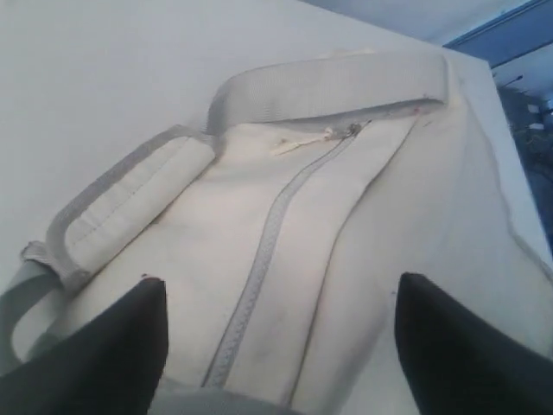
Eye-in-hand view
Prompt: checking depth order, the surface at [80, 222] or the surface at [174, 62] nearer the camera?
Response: The surface at [80, 222]

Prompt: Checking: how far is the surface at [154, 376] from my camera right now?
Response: About 0.106 m

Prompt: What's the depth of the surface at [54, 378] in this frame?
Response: About 0.070 m

